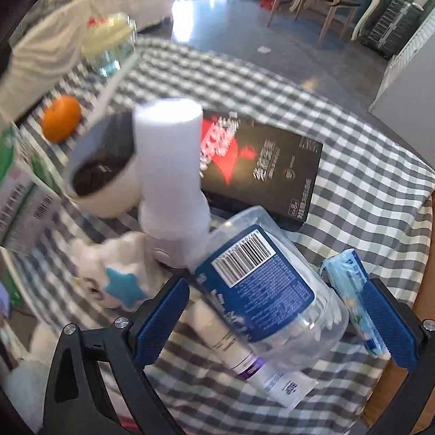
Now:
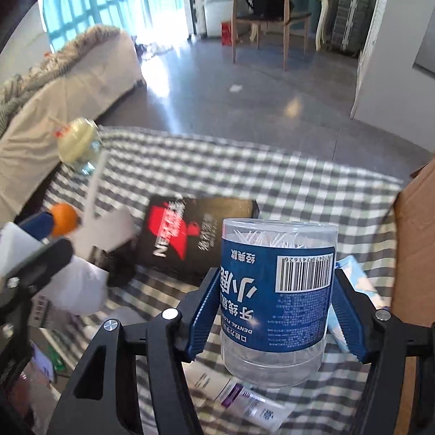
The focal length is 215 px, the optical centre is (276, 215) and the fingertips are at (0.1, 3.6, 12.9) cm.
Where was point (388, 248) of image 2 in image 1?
[425, 228]
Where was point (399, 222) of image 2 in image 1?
out of view
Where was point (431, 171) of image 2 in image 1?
out of view
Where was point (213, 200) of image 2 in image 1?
[271, 129]
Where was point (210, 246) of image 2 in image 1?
[267, 176]
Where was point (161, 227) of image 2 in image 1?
[204, 141]
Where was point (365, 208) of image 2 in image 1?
[411, 186]
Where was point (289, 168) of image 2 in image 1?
[347, 125]
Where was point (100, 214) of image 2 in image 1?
[113, 116]
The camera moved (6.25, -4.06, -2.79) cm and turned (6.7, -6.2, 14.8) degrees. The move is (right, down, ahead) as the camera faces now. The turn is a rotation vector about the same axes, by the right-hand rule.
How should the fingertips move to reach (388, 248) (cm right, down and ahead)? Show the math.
Same point in image 1: (425, 228)
Lens distortion: too large to triangulate
Depth ~ 19.5 cm
Right of the camera ~ 11.3 cm
Down from the camera ~ 3.3 cm
Offset = (right, down, depth) - fingertips = (11.3, 3.3, 19.5) - (0.1, 3.6, 12.9) = (11.2, -0.3, 6.6) cm
Is that point where the fingertips would close? no
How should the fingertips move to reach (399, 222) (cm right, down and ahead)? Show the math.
Same point in image 1: out of view, so can't triangulate
Depth ~ 20.1 cm
Right of the camera ~ 13.1 cm
Down from the camera ~ 0.7 cm
Offset = (right, down, depth) - fingertips = (13.1, 0.7, 20.1) - (0.1, 3.6, 12.9) = (13.0, -2.9, 7.2) cm
Is that point where the fingertips would close? no
